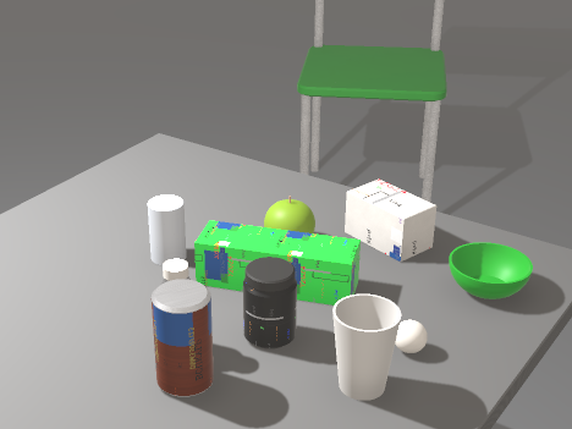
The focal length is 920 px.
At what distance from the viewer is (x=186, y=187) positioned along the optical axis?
150.8 cm

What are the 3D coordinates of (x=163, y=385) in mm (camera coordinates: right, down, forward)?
(-139, 194, 1033)

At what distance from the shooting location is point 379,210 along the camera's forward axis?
130.7cm

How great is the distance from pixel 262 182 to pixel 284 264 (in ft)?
1.433

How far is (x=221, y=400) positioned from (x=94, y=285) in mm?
302

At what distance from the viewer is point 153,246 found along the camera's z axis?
1280mm

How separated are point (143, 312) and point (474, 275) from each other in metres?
0.449

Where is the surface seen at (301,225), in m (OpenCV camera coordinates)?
(0.021, 0.015, 1.299)

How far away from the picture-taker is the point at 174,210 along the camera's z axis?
1.250 m

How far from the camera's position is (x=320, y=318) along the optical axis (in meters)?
1.181

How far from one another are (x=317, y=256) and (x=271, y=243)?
6.5 centimetres

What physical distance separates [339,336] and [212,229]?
30.7 centimetres

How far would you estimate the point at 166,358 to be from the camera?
3.313 feet

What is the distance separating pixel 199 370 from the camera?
3.349ft

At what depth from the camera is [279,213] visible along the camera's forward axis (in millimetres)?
1302

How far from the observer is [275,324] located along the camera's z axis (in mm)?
1097

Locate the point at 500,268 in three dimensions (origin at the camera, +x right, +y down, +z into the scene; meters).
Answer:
(0.287, 0.073, 1.270)
